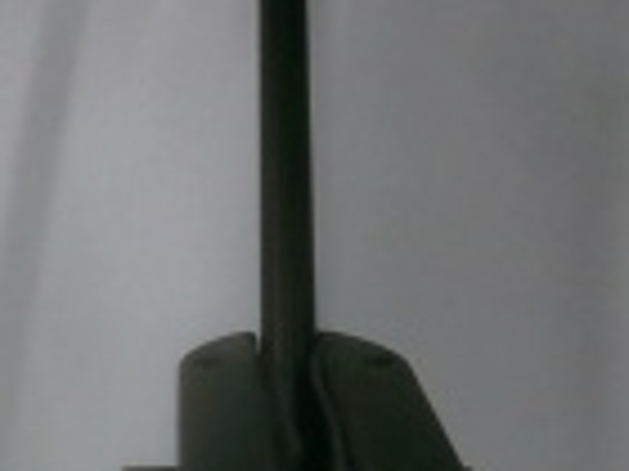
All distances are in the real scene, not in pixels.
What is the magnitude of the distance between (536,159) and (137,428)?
0.277ft

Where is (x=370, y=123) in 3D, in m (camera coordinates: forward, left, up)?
(0.174, -0.009, 0.019)

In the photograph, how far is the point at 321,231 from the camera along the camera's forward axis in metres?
0.166

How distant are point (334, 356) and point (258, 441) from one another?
0.080ft

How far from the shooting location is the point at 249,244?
0.163 m

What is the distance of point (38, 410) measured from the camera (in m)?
0.146

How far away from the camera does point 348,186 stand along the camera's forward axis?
6.68 inches

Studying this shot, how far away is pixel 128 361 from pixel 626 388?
84mm

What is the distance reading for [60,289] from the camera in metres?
0.153

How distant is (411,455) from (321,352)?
0.031 m

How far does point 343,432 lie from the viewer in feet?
0.294

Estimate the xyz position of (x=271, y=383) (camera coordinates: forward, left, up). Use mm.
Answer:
(107, 5, -17)

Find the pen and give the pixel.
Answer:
[285,87]

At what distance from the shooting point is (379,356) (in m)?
0.111

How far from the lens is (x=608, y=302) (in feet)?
0.568
